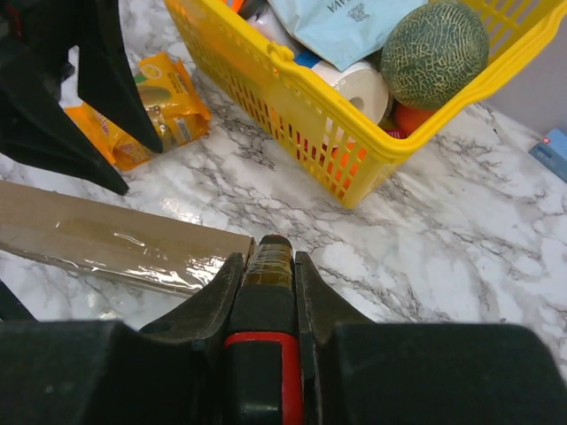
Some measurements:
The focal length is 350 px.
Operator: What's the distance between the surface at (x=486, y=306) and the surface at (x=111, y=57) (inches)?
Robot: My estimate is 20.2 inches.
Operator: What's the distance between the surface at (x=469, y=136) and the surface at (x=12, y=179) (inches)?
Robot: My estimate is 28.8 inches.
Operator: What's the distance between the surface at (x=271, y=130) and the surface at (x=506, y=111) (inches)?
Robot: My estimate is 15.6 inches.
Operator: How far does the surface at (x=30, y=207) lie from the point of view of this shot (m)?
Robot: Roughly 0.315 metres.
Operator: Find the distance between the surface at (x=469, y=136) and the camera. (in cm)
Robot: Estimated at 56.3 centimetres.
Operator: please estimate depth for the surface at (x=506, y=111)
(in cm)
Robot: Close to 57.3 centimetres.
